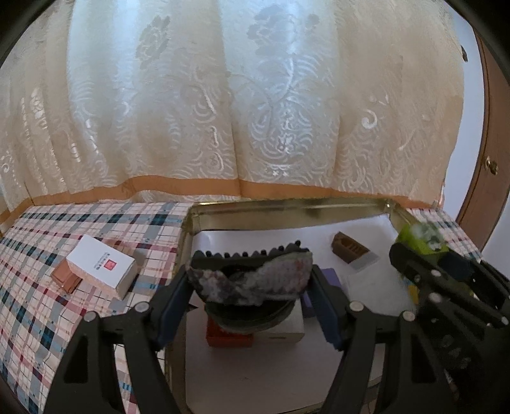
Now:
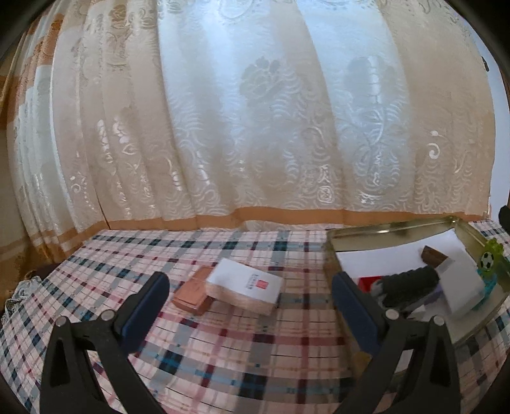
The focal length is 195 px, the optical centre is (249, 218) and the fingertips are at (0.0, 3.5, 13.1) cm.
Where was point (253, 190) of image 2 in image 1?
[143, 158]
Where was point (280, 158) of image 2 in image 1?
[163, 121]
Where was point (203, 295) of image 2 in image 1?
[70, 272]
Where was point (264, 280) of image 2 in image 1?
[113, 260]
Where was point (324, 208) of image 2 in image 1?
[213, 177]
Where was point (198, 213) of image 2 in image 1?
[94, 185]
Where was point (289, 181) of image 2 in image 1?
[172, 147]
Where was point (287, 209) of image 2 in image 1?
[174, 178]
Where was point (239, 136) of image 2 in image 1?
[131, 101]
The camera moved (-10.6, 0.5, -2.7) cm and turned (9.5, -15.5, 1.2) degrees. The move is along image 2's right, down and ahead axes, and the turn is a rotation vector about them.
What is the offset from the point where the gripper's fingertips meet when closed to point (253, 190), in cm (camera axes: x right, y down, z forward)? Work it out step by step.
Match in image 1: (143, 158)
Lens distortion: too large to triangulate
Depth by eye: about 35.6 cm
Right of the camera = (x - centre x) * depth / focal length = (253 - 249) * 35.6 / 195 = 0.7 cm
Down from the camera = (y - centre y) * depth / focal length = (190 - 218) * 35.6 / 195 = -5.1 cm
From the fingertips = (right, down, depth) - fingertips = (0.7, -5.1, 35.6) - (0.0, 3.5, 13.1) = (0.7, -8.6, 22.5) cm
Between the fingers? no
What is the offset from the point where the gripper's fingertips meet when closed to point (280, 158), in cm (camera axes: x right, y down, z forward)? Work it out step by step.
Match in image 1: (163, 121)
Lens distortion: too large to triangulate
Depth by eye: about 30.5 cm
Right of the camera: about 5.0 cm
Down from the camera: about -9.8 cm
From the fingertips = (right, down, depth) - fingertips = (5.0, -9.8, 30.5) - (0.0, 3.5, 13.1) = (5.0, -13.3, 17.4) cm
Between the fingers? no
